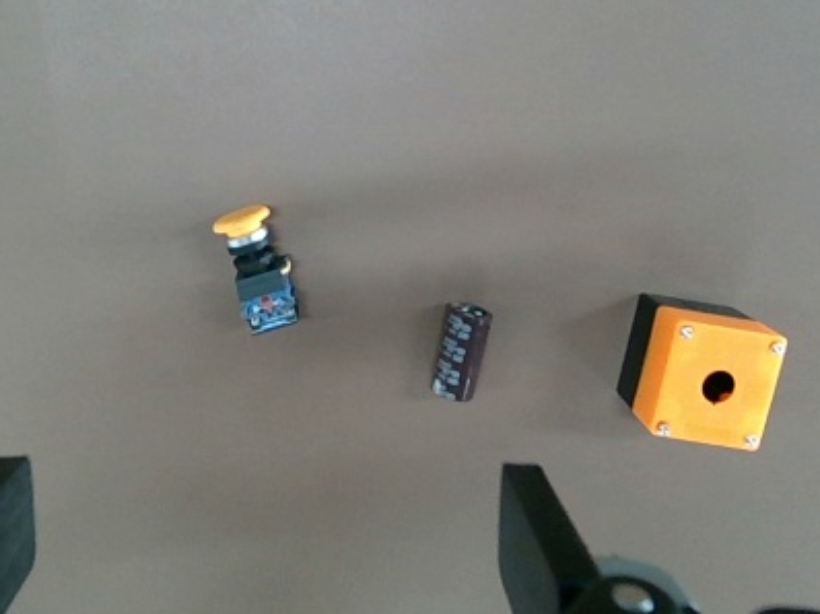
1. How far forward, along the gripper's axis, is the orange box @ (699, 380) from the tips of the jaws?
Approximately 32.2 cm.
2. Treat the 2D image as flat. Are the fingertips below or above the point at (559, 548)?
Above.
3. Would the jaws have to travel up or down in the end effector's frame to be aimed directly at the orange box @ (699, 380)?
Down.
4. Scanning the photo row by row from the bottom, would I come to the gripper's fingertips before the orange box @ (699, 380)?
Yes.
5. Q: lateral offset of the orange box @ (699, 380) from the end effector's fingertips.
24.8 cm right.
